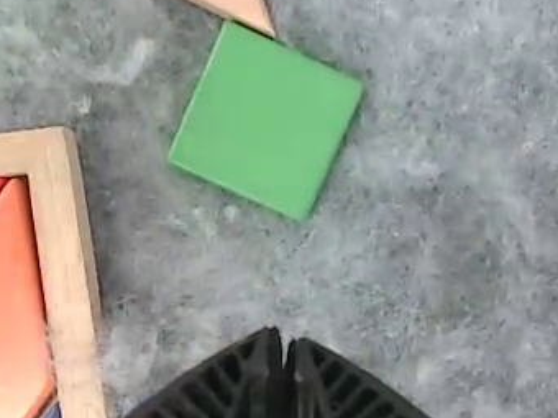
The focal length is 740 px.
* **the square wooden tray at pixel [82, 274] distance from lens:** 173 mm.
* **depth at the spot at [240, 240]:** 182 mm.
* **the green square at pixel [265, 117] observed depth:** 174 mm.
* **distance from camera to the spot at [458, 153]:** 180 mm.
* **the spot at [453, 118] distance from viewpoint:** 180 mm.
